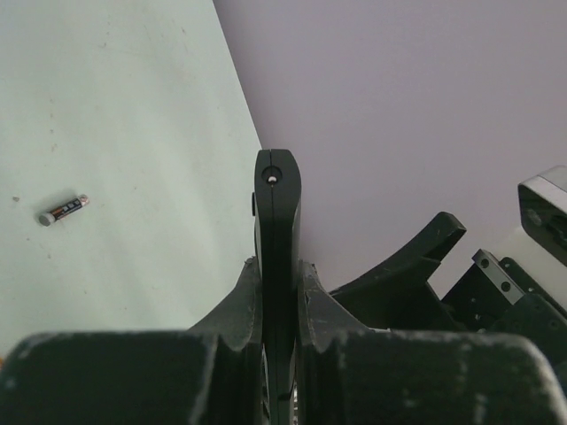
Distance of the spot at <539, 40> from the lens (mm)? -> Seen from the camera, the spot at <539, 40> lies at a depth of 603 mm.
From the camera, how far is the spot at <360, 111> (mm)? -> The image puts the spot at <360, 111> at a depth of 720 mm.
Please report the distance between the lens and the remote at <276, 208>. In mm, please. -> The remote at <276, 208> is at a depth of 89 mm.
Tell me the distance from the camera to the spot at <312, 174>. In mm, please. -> The spot at <312, 174> has a depth from the camera of 783 mm.
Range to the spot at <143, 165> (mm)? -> By my estimate, the spot at <143, 165> is 382 mm from the camera.
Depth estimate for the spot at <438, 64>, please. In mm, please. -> The spot at <438, 64> appears at a camera distance of 658 mm.
